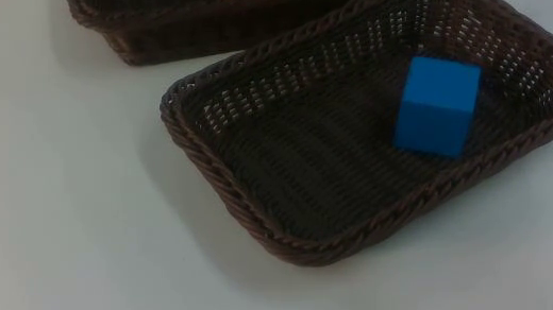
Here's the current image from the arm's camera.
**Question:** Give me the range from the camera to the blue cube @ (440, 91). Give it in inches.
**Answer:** 18.5 inches.

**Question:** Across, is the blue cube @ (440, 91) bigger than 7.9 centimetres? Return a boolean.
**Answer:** False

